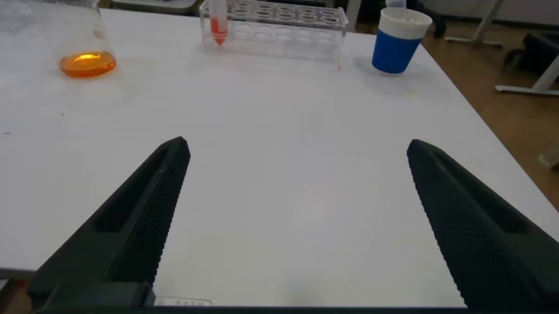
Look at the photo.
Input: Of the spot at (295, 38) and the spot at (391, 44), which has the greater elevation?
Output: the spot at (391, 44)
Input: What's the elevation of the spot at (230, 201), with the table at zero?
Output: 0.0 centimeters
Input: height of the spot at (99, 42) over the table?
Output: 4.3 centimeters
